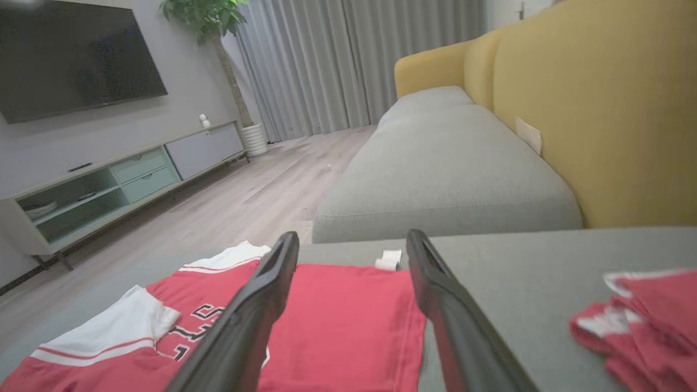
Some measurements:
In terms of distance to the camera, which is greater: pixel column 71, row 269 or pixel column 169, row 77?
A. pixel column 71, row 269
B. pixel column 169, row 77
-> B. pixel column 169, row 77
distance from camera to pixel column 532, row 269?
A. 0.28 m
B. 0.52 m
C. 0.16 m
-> A. 0.28 m
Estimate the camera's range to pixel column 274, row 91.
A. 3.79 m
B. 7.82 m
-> A. 3.79 m
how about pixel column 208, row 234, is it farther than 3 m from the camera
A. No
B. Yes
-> A. No
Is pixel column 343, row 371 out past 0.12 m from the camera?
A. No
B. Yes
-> B. Yes
